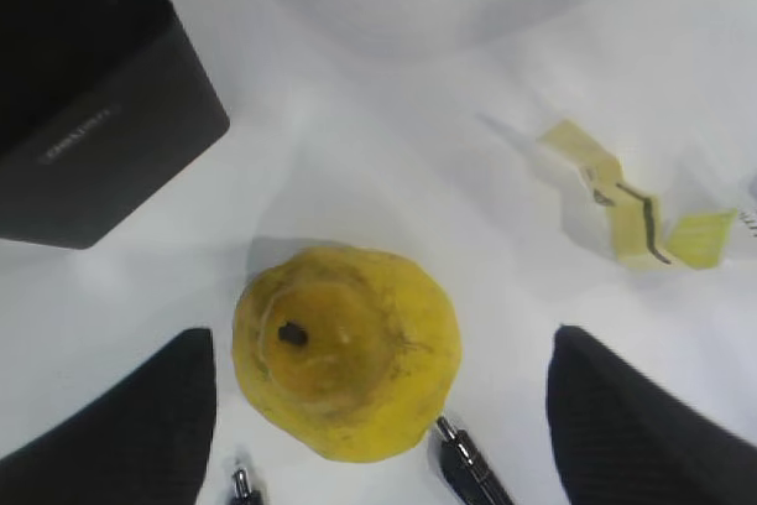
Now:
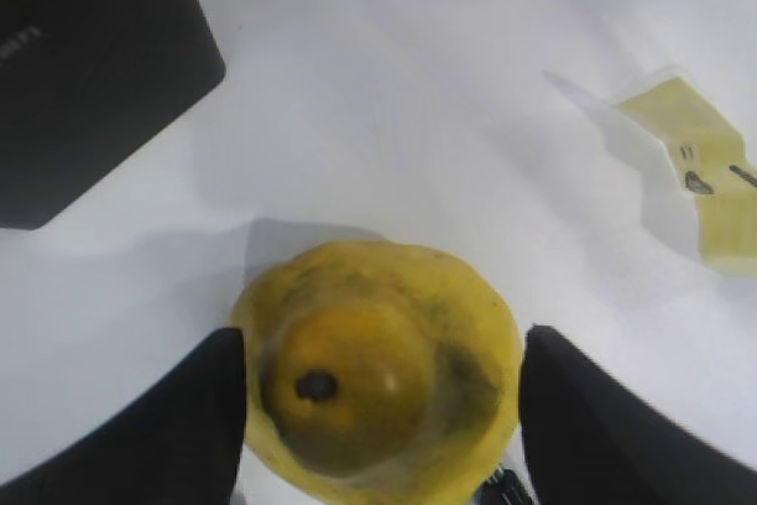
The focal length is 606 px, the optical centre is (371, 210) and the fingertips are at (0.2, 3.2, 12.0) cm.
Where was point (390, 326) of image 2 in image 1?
[346, 298]
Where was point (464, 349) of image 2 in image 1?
[405, 320]
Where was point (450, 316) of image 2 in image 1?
[396, 296]
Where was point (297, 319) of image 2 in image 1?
[280, 296]
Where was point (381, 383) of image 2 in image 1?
[338, 338]
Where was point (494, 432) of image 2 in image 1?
[429, 381]
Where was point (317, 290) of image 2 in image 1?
[296, 279]
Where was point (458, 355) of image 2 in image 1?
[399, 323]
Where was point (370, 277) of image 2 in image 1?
[336, 270]
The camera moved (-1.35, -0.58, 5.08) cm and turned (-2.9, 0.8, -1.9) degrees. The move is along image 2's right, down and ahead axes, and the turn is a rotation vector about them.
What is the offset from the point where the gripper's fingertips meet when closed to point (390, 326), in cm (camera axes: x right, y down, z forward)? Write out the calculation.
Match in image 1: (346, 298)
Lens distortion: small
Corrected for the turn = (346, 298) rotated by (2.9, -0.8, 1.9) degrees = (335, 266)
Disparity in y = 266 − 326 = -60 px
Pixels from centre = 266 − 210 = 56 px
Depth = (focal length × move down − pixels from centre × move ahead) / disparity = (606 × (-0.58) − 56 × 5.08) / (-60) = (-351.48 − 284.48) / (-60) = -635.96 / (-60) = 10.6 cm
Right of the camera = (x − centre x) × depth / focal length = (390 − 371) × 10.6 / 606 = 0.3 cm
Down from the camera = (y − centre y) × depth / focal length = (326 − 210) × 10.6 / 606 = 2.0 cm
From the fingertips = (right, down, depth) − fingertips = (0.3, 2.0, 10.6) − (0.2, 3.2, 12.0) = (0.1, -1.2, -1.4) cm
Between the fingers? maybe
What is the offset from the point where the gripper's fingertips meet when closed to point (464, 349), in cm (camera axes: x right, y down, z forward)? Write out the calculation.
Match in image 1: (405, 320)
Lens distortion: small
Corrected for the turn = (405, 320) rotated by (2.9, -0.8, 1.9) degrees = (393, 289)
Disparity in x = 393 − 464 = -71 px
Pixels from centre = 393 − 371 = 22 px
Depth = (focal length × move right − pixels from centre × move ahead) / disparity = (606 × (-1.35) − 22 × 5.08) / (-71) = (-818.1 − 111.76) / (-71) = -929.86 / (-71) = 13.1 cm
Right of the camera = (x − centre x) × depth / focal length = (464 − 371) × 13.1 / 606 = 2.0 cm
Down from the camera = (y − centre y) × depth / focal length = (349 − 210) × 13.1 / 606 = 3.0 cm
From the fingertips = (right, down, depth) − fingertips = (2.0, 3.0, 13.1) − (0.2, 3.2, 12.0) = (1.8, -0.2, 1.1) cm
Between the fingers? maybe
